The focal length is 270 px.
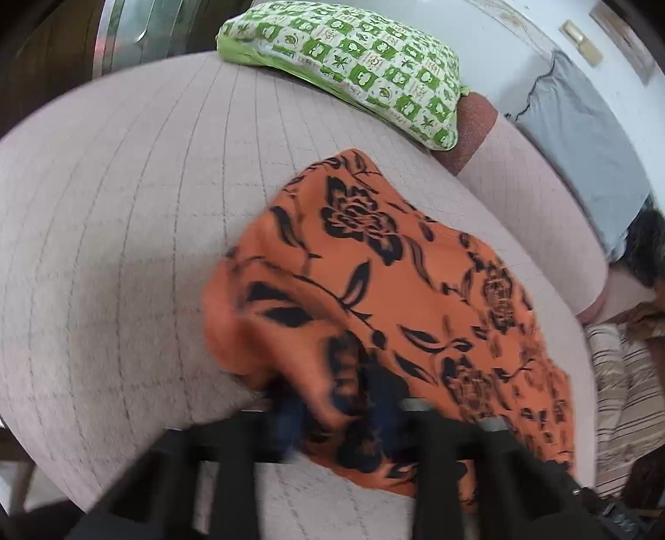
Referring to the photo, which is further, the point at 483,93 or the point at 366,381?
the point at 483,93

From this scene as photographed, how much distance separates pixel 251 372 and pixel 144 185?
0.16 meters

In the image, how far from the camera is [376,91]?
381 mm

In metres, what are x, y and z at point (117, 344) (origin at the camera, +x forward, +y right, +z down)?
(0.094, -0.106, 0.034)

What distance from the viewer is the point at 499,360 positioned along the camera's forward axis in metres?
0.19

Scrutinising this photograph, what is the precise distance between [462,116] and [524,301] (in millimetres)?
484

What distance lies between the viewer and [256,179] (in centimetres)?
20.3

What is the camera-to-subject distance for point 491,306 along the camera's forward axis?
0.22 m

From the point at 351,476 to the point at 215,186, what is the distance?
0.20m

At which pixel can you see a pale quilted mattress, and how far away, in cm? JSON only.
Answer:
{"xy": [119, 216], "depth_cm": 12.7}

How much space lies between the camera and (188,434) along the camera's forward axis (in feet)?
0.21

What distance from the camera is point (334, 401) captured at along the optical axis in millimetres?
80

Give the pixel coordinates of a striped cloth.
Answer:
(627, 405)

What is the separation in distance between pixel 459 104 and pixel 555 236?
1.397 feet

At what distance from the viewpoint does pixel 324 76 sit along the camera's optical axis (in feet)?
1.21

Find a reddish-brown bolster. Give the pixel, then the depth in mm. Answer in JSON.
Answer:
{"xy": [474, 130], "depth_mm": 493}

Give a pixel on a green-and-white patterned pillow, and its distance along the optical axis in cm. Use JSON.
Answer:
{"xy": [356, 61], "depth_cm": 34.6}

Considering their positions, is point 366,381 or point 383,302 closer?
point 366,381

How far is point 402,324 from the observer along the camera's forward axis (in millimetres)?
147

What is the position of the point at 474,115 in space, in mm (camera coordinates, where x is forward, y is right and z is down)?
(495, 343, -385)
